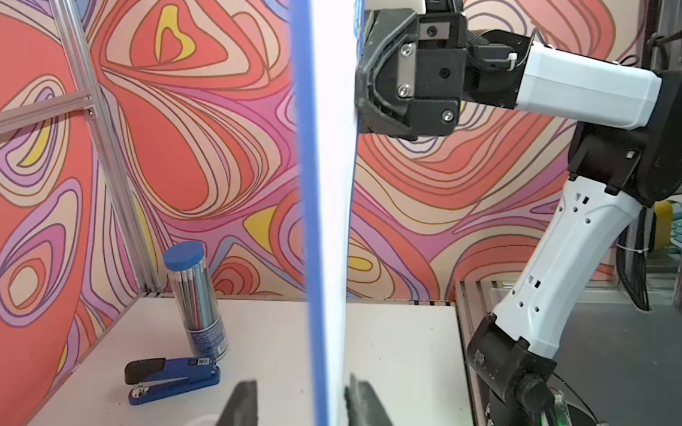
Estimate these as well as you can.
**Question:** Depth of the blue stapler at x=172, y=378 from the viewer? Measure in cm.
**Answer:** Roughly 67.3 cm

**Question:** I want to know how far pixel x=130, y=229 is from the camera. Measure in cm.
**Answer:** Roughly 95.0 cm

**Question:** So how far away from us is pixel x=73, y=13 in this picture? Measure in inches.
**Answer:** Roughly 28.8 in

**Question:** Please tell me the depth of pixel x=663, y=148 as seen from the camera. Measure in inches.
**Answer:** Roughly 16.4 in

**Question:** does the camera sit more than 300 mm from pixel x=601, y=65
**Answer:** Yes

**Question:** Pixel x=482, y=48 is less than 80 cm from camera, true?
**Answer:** Yes

